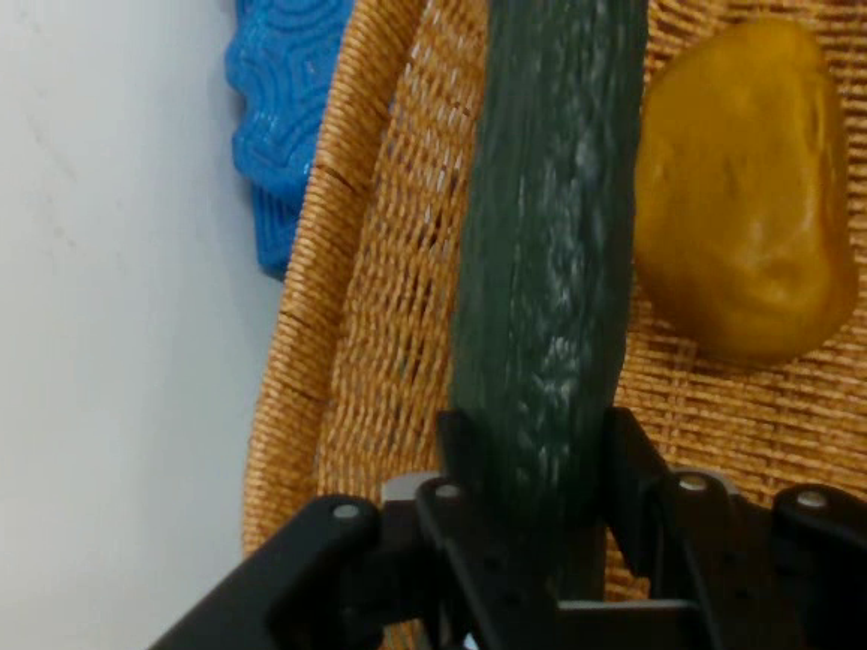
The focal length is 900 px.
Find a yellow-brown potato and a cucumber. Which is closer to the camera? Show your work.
Yellow-brown potato: at (747, 196), depth ≈ 23.1 cm
Cucumber: at (553, 270), depth ≈ 17.6 cm
Comparison: 17.6 < 23.1
Closer to the camera: cucumber
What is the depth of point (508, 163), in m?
0.181
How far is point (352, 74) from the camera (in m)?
0.274
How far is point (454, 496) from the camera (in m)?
0.144
